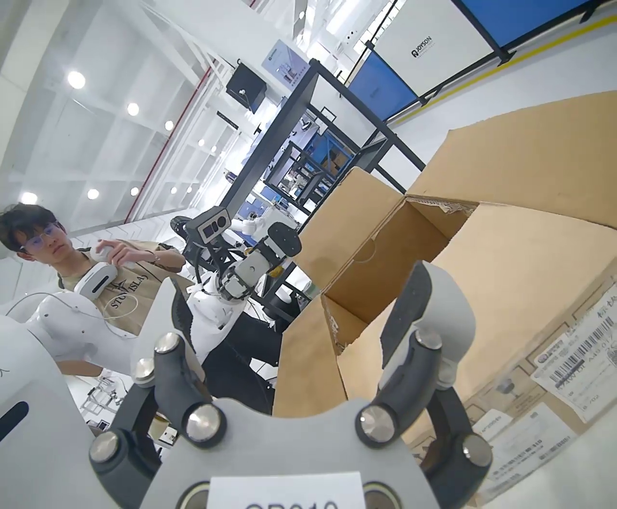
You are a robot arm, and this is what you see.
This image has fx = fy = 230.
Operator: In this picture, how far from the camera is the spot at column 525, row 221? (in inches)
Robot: Approximately 7.0in.
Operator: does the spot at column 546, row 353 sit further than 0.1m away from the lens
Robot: Yes.
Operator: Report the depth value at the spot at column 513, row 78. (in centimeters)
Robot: I'd estimate 172.6cm.
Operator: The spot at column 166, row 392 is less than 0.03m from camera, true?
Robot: No.
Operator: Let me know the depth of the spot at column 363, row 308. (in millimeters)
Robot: Roughly 455mm.
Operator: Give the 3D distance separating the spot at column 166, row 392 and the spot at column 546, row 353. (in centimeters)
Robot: Best guess: 21.1cm.
